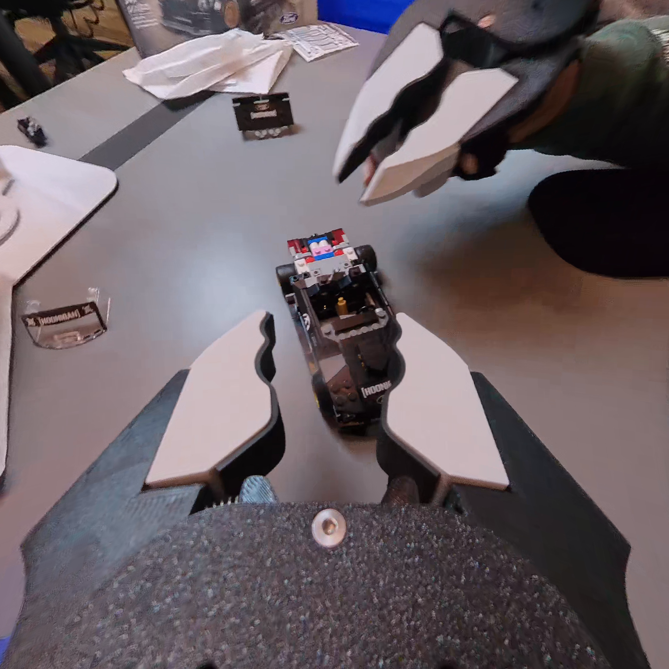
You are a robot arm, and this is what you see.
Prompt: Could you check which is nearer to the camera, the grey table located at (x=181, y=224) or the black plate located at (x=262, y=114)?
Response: the grey table

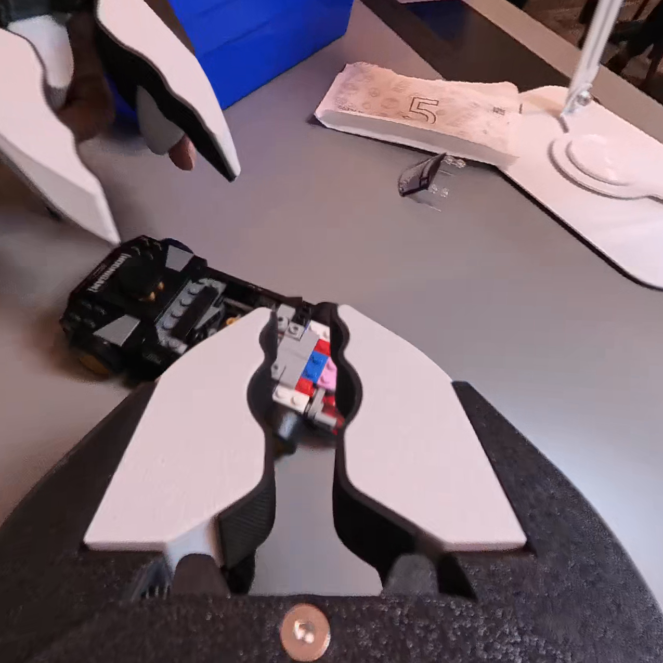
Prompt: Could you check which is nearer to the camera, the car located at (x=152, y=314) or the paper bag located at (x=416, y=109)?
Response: the car

